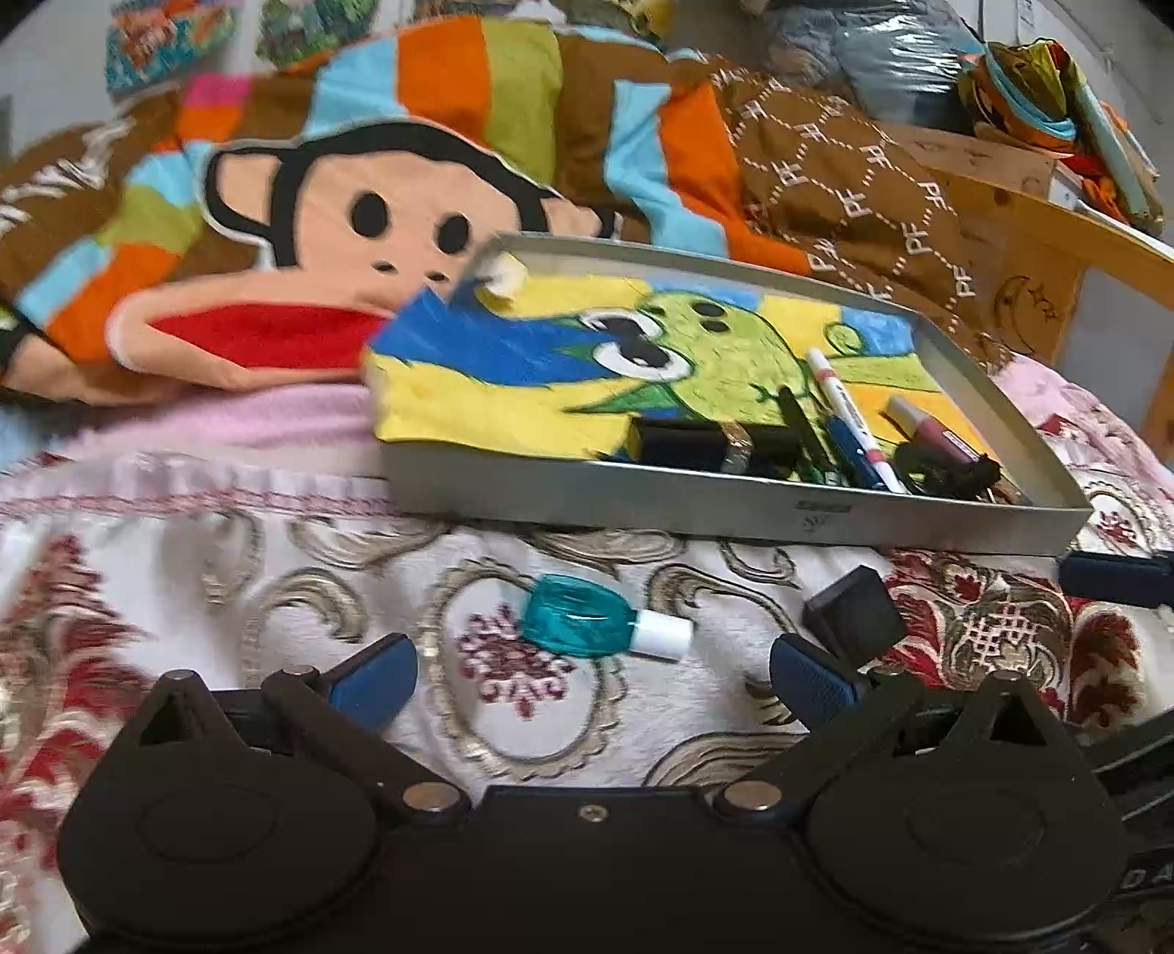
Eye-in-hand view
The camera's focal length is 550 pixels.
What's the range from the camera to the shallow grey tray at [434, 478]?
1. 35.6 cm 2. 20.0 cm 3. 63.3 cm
2. 20.0 cm
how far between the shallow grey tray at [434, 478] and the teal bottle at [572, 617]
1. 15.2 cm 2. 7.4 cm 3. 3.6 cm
2. 7.4 cm
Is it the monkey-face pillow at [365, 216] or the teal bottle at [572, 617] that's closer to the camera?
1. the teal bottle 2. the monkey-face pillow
1. the teal bottle
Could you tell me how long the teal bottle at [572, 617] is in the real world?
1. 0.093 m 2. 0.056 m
2. 0.056 m
